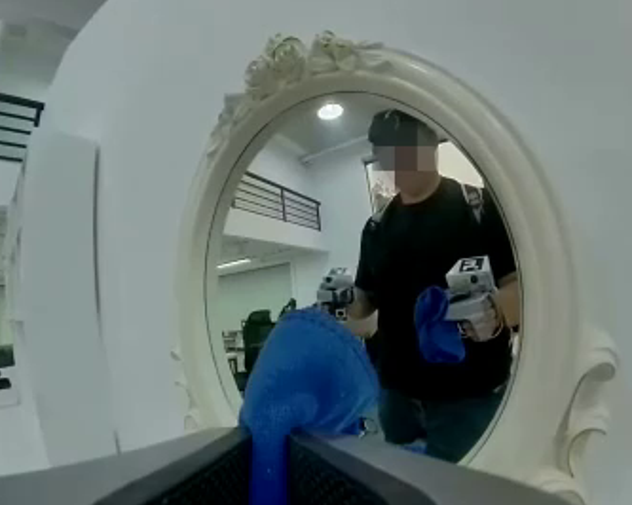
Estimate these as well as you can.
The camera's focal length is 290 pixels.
What's the range from the camera to point (234,139)? Tell me briefly.

Depth: 0.427 m.

I'd like the distance from the camera to the cloth near (295,380). Tell me briefly.

The cloth near (295,380) sits about 0.103 m away.

Determine whether point (150,336) or point (223,61) is closer to the camera. Tell me briefly.

Point (223,61) is in front.

Please tell me the depth of point (397,78) as seen from the camera. Tell me briefly.

Roughly 0.298 m from the viewpoint.

What distance is there between point (179,412) and the cloth near (295,380)? Tell me briefly.

Approximately 0.602 m.

What's farther from the viewpoint: point (198,342) or point (300,435)? Tell me briefly.

Point (198,342).

What's the spatial distance between point (300,435) and point (223,61)? Tell me briefly.

0.620 m

Can you tell how far point (179,412) is from the camera? Tell me briefly.

I'd say 0.529 m.

